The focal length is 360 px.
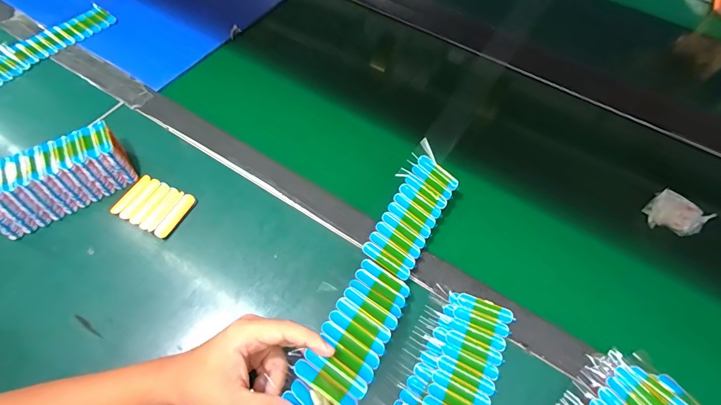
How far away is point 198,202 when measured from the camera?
0.470 meters

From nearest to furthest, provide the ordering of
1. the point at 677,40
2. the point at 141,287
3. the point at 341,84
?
the point at 141,287
the point at 341,84
the point at 677,40

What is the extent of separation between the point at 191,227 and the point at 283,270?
134 millimetres

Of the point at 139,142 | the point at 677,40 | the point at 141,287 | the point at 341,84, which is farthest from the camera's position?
the point at 677,40

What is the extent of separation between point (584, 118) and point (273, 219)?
25.41 inches

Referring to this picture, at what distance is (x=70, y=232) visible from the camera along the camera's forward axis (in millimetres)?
446

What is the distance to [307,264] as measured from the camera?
1.421 feet

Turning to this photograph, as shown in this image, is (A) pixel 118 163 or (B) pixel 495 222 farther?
(B) pixel 495 222

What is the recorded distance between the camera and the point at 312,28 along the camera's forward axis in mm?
760

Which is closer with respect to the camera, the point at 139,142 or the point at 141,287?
the point at 141,287

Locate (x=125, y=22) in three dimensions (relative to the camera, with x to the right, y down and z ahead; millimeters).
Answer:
(-442, -339, 677)

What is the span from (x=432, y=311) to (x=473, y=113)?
535 millimetres

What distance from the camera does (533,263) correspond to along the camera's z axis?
73.8 cm

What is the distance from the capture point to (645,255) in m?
0.628

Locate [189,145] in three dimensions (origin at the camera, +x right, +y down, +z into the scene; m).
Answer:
(-0.245, -0.082, 0.517)

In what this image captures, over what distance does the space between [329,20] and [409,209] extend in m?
0.528

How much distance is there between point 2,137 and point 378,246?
55.0cm

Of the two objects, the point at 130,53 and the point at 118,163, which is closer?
the point at 118,163

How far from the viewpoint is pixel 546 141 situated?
762 mm

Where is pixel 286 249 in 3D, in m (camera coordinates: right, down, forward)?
(-0.091, 0.058, 0.444)

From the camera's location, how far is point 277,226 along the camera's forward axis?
0.457m

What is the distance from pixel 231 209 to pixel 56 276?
0.206 metres

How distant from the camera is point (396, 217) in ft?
1.438
